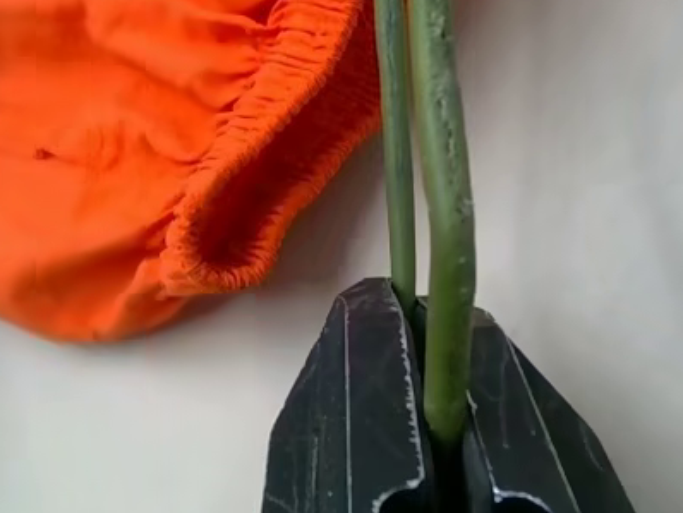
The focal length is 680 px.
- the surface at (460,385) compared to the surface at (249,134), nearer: surface at (460,385)
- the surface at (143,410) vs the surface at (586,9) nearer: surface at (586,9)
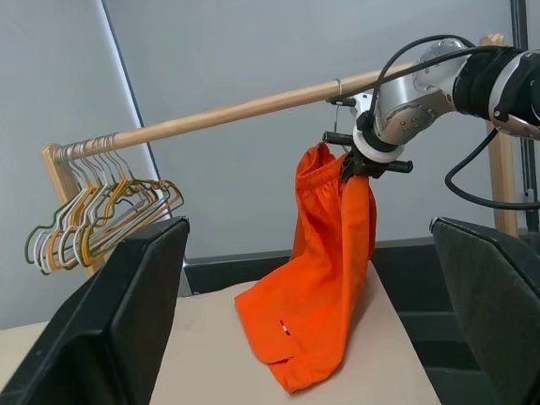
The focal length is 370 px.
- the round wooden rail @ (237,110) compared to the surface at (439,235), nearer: surface at (439,235)
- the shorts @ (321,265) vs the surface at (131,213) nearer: shorts @ (321,265)
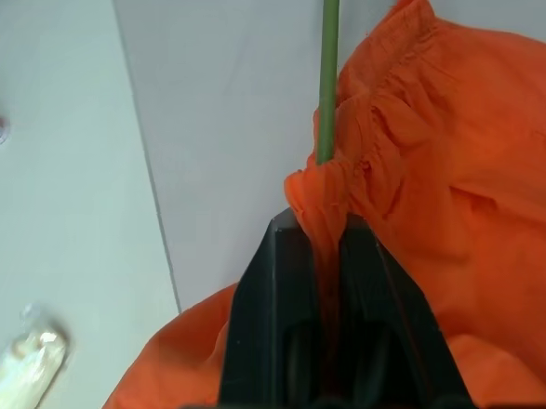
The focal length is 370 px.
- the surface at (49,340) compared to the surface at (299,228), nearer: surface at (299,228)
